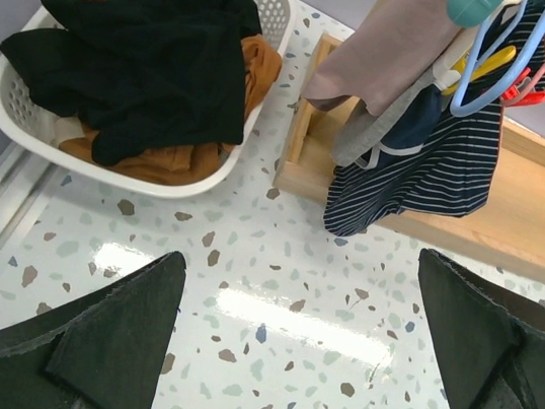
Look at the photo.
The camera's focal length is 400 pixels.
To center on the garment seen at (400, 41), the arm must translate right.
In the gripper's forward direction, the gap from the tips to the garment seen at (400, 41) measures 18 centimetres.
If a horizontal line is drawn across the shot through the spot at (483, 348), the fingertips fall above it.
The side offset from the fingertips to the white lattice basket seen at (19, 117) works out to 29 centimetres left.
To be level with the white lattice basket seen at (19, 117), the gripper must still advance 23 centimetres.
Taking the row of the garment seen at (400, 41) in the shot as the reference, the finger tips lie below it.
